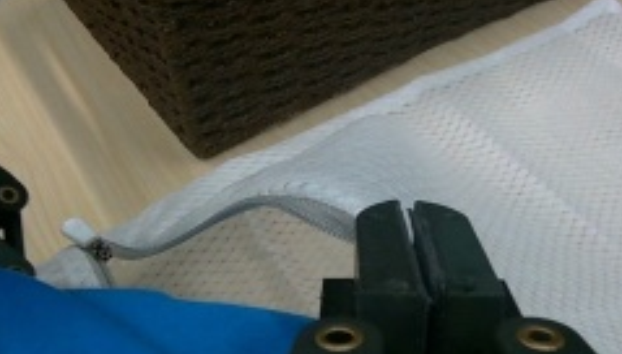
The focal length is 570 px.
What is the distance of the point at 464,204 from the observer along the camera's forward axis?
305 mm

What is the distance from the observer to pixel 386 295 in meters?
0.077

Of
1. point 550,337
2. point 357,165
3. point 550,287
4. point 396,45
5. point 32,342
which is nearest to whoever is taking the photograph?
point 550,337

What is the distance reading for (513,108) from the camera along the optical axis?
358 millimetres

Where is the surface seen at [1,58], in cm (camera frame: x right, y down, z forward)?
(-22.2, -8.5, 43.3)

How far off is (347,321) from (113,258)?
24.0cm

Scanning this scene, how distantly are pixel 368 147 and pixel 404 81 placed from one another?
0.074m

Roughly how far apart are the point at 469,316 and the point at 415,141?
27.0cm

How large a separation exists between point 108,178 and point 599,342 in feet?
0.919

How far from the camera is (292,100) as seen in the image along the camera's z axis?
356 mm

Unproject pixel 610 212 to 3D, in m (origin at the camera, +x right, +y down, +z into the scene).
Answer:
(0.165, 0.019, 0.297)

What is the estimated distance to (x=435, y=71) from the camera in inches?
15.25

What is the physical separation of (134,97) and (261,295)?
0.187 meters

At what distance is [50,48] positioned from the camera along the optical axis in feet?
1.438

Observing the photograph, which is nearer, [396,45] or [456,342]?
[456,342]

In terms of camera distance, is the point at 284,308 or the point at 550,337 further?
the point at 284,308

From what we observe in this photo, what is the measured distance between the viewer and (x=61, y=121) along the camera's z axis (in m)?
0.382

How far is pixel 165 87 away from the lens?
33.1 centimetres

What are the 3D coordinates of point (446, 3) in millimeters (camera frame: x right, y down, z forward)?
(92, -117, 384)

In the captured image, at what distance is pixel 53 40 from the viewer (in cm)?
44.5

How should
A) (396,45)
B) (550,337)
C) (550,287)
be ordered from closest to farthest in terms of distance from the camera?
1. (550,337)
2. (550,287)
3. (396,45)

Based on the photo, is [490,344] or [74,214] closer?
[490,344]

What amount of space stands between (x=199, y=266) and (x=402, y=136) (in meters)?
0.142
